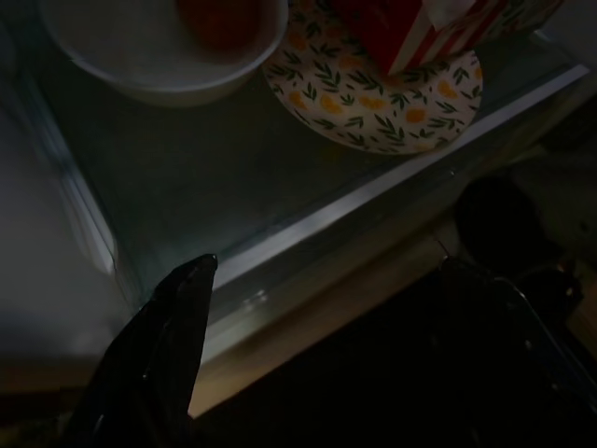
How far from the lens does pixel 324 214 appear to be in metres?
0.257

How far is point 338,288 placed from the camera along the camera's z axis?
0.533 metres

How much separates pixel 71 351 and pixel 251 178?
0.160 metres

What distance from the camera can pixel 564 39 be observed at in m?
0.359

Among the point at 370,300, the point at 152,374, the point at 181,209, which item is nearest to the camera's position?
the point at 152,374

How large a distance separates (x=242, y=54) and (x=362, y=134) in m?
0.102

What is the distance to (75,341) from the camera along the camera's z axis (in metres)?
0.135

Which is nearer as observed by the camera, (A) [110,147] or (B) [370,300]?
(A) [110,147]

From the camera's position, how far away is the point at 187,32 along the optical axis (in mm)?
269

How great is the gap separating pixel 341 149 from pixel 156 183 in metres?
0.131

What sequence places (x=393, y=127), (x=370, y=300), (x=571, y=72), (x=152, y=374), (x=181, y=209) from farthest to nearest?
(x=370, y=300), (x=571, y=72), (x=393, y=127), (x=181, y=209), (x=152, y=374)

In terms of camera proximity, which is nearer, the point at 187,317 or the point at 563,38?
the point at 187,317

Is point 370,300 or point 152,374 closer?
point 152,374

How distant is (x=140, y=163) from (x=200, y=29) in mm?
101

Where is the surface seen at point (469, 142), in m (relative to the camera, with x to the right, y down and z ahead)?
(0.133, -0.062, 0.302)

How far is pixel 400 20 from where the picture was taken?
0.258 m

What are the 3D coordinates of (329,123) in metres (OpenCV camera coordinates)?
(0.021, -0.071, 0.279)

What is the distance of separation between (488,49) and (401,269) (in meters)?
0.319

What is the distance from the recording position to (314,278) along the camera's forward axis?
466 mm

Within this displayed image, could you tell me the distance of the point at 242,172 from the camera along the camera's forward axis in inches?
10.45

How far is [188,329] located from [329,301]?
456mm

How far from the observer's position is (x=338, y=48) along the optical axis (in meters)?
0.310

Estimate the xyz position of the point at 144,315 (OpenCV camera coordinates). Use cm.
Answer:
(-3.2, 1.9, 7.7)
